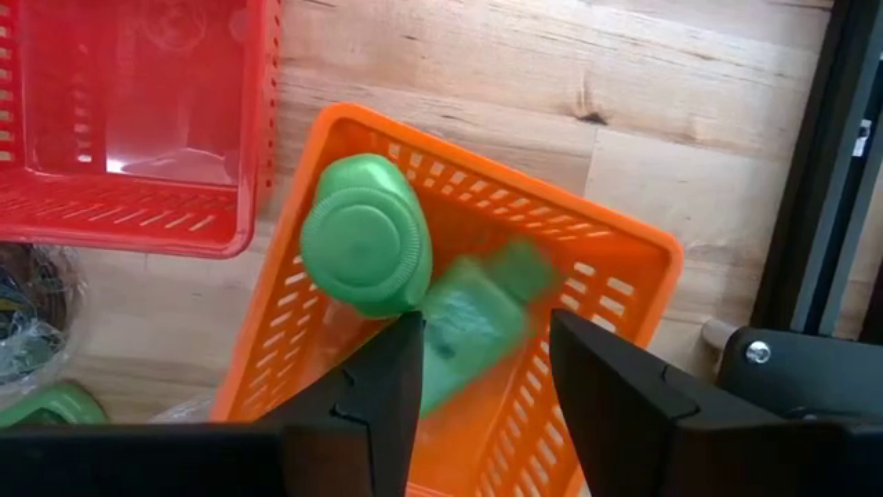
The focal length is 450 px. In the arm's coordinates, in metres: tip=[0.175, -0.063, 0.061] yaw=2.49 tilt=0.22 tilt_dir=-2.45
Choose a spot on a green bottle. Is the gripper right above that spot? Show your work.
Green bottle: at (473, 308)
Where the gripper would land: (471, 278)
Offset right in the image ~ 0.001 m
Offset up in the image ~ -0.012 m
Image right, in the arm's axes = (cos(yaw), sin(yaw)) = (cos(2.49), sin(2.49)) = (-0.795, 0.606)
Image up, in the arm's axes = (-sin(yaw), cos(yaw)) = (-0.606, -0.795)
Move = offset right * image right + offset up * image up = 0.001 * (-0.795, 0.606) + (-0.012) * (-0.606, -0.795) = (0.006, 0.010) m
New position = tip + move = (0.175, -0.063) + (0.006, 0.010) = (0.181, -0.053) m
Distance to move = sqrt(0.006**2 + 0.010**2) = 0.012 m
Lined up (within 0.02 m)? 0.012 < 0.02, so yes
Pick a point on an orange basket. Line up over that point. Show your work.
Orange basket: at (491, 443)
Where the gripper would land: (471, 278)
Offset right in the image ~ 0.011 m
Offset up in the image ~ -0.077 m
Image right, in the arm's axes = (cos(yaw), sin(yaw)) = (cos(2.49), sin(2.49)) = (-0.795, 0.606)
Image up, in the arm's axes = (-sin(yaw), cos(yaw)) = (-0.606, -0.795)
Move = offset right * image right + offset up * image up = 0.011 * (-0.795, 0.606) + (-0.077) * (-0.606, -0.795) = (0.038, 0.068) m
New position = tip + move = (0.175, -0.063) + (0.038, 0.068) = (0.213, 0.005) m
Distance to move = sqrt(0.038**2 + 0.068**2) = 0.078 m
Lined up before the move (within 0.02 m)? 0.078 >= 0.02, so no
